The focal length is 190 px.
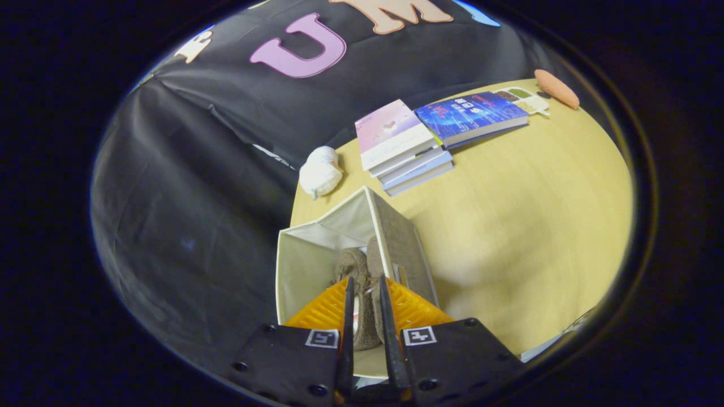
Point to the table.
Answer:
(526,225)

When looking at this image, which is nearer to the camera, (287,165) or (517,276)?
(517,276)

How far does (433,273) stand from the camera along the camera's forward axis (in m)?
0.297

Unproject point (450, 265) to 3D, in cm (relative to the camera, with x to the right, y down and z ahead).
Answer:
(14.3, 10.9, 28.6)

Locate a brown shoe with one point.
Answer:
(368, 322)

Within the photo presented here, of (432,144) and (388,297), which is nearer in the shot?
(388,297)

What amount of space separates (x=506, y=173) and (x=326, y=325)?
393 mm

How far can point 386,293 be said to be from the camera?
11.2 centimetres

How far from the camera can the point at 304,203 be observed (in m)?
0.611

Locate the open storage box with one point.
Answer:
(308,257)

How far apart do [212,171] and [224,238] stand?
29.4cm

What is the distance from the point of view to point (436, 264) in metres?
0.301

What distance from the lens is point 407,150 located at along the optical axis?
330 millimetres

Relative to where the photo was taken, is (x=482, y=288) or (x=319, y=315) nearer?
(x=319, y=315)

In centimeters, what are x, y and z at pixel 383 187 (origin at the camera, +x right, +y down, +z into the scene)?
(3.5, -5.8, 40.2)

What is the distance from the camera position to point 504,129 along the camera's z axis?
295 millimetres

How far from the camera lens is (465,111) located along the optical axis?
0.337 meters

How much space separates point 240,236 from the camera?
1.793 ft

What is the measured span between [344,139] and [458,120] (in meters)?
0.535

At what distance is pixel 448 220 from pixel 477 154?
18.7cm
